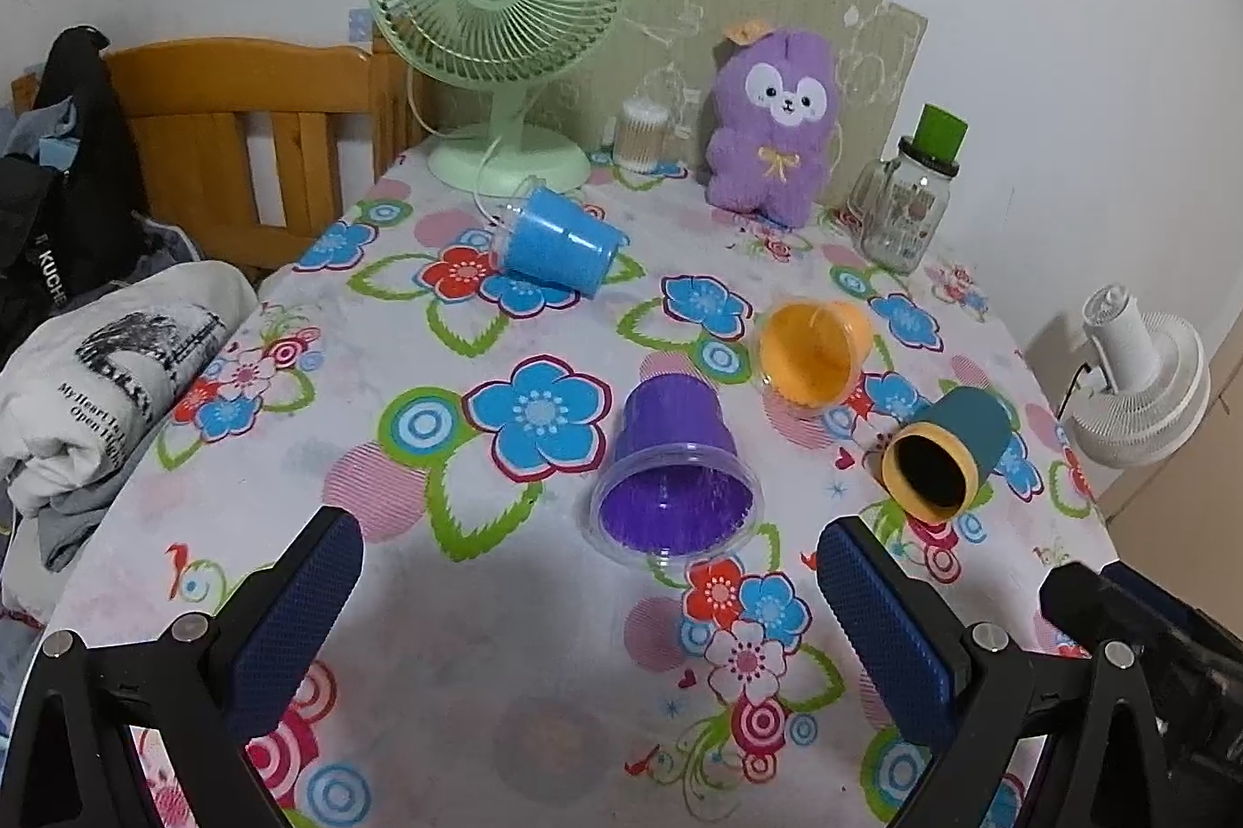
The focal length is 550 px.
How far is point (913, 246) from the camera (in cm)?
50.4
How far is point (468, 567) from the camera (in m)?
0.24
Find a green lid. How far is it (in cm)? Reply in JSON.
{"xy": [940, 133], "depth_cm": 43.7}
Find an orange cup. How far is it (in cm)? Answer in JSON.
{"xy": [813, 351], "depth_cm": 36.1}
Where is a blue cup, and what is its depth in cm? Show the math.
Pixel: (559, 253)
Edges: (501, 214), (605, 277)
Span in the image = sqrt((605 - 501)^2 + (277 - 214)^2) = 122 px
Actual span: about 8.5 cm
Distance = focal length * actual span / span in the image = 550 * 8.5 / 122 = 38.3 cm
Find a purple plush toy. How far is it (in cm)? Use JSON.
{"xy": [773, 126], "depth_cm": 50.6}
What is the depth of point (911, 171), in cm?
47.2
